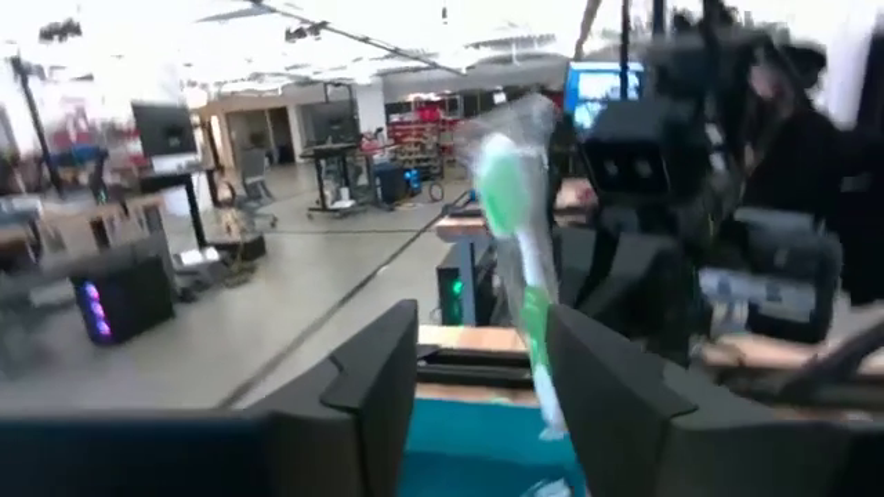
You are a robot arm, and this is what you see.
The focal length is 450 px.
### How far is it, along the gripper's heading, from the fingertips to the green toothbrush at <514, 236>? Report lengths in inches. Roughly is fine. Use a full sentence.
Along where the gripper points, the separation between its tips and the green toothbrush at <514, 236> is 2in.

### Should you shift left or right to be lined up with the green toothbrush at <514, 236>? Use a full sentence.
With the gripper as reference, the green toothbrush at <514, 236> sits to the right.

